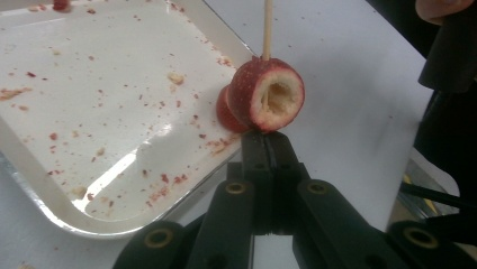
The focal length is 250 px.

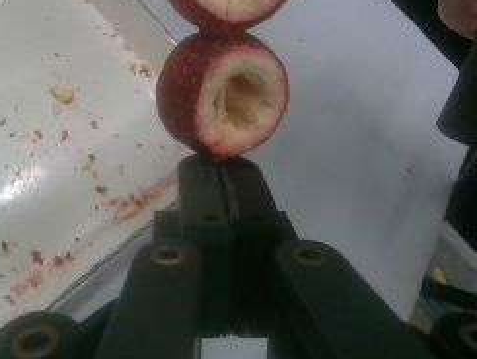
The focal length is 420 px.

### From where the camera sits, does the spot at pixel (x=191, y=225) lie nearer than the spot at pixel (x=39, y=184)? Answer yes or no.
Yes

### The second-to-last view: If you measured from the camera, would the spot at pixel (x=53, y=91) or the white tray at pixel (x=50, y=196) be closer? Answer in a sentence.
The nearer to the camera, of the spot at pixel (x=53, y=91) and the white tray at pixel (x=50, y=196), is the white tray at pixel (x=50, y=196).

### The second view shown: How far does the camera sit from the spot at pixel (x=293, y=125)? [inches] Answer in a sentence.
The depth of the spot at pixel (x=293, y=125) is 10 inches.

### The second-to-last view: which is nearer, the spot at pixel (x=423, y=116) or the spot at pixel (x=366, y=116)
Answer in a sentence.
Of the two, the spot at pixel (x=423, y=116) and the spot at pixel (x=366, y=116), the one nearest the camera is the spot at pixel (x=366, y=116).

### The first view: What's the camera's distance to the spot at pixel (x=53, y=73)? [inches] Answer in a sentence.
The estimated depth of the spot at pixel (x=53, y=73) from the camera is 5 inches.

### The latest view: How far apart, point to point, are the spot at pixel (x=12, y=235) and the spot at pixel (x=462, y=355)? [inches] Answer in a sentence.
The 3D distance between the spot at pixel (x=12, y=235) and the spot at pixel (x=462, y=355) comes to 5 inches.

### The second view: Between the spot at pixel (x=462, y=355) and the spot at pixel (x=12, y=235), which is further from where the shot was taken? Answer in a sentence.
Comparing the spot at pixel (x=12, y=235) with the spot at pixel (x=462, y=355), the object at greater depth is the spot at pixel (x=12, y=235).

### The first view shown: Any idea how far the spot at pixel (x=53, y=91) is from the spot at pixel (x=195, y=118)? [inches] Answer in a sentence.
A straight line from the spot at pixel (x=53, y=91) to the spot at pixel (x=195, y=118) would be 3 inches long.

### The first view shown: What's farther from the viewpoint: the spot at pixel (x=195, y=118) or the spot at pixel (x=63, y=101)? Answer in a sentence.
Between the spot at pixel (x=195, y=118) and the spot at pixel (x=63, y=101), the more distant from the lens is the spot at pixel (x=195, y=118).

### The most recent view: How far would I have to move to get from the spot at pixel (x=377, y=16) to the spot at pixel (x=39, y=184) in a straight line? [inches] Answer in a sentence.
The actual distance between the spot at pixel (x=377, y=16) and the spot at pixel (x=39, y=184) is close to 14 inches.

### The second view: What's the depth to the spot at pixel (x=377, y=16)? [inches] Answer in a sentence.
As far as I can tell, the spot at pixel (x=377, y=16) is 16 inches from the camera.

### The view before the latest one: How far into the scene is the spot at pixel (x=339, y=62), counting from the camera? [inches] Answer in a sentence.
Along the camera's viewing axis, the spot at pixel (x=339, y=62) is 10 inches out.

